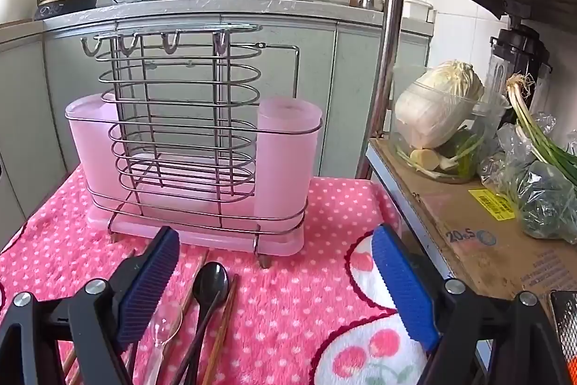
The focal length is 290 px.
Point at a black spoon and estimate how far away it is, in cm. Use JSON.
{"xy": [210, 283], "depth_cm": 26.2}
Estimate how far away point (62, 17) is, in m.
0.80
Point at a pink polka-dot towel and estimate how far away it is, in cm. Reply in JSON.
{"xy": [314, 366], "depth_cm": 19.5}
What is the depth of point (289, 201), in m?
0.28
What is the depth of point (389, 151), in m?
0.51
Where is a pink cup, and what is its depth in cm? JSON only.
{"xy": [283, 156], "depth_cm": 25.2}
